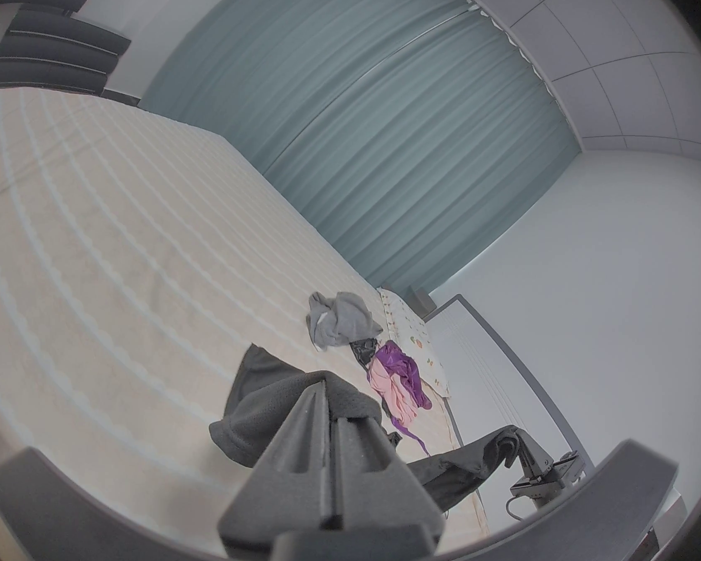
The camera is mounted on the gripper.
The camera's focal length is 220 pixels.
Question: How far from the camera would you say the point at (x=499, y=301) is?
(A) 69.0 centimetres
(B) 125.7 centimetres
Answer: B

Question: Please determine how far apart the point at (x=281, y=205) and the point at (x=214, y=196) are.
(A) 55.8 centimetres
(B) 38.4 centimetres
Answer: A

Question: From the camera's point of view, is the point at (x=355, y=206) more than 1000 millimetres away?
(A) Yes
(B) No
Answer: A

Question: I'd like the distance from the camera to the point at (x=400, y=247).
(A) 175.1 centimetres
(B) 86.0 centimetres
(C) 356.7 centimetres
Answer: A

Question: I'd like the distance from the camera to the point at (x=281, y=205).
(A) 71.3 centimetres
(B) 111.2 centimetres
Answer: B

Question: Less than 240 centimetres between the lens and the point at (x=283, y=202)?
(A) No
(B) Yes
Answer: B

